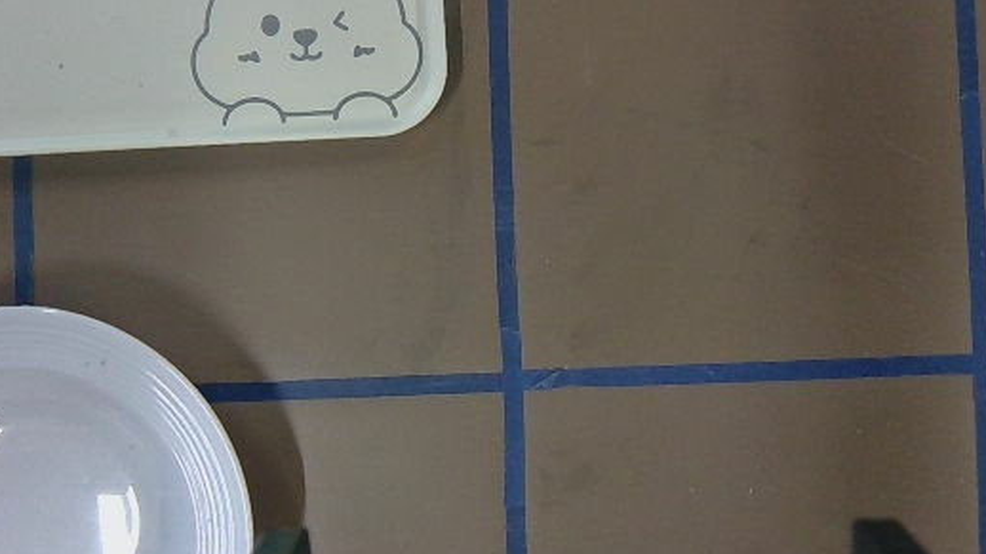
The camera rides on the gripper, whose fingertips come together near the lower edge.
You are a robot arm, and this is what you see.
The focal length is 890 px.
**Question:** State whether the plate at pixel column 77, row 518 appears left or right of the gripper.
**Answer:** In this image, the plate at pixel column 77, row 518 sits on the gripper's left.

**Question:** Along the approach axis only, how far from the fingertips to the plate at pixel column 77, row 518? A rough figure will do.
**Answer:** The approach depth from the fingertips to the plate at pixel column 77, row 518 is about 27 cm.

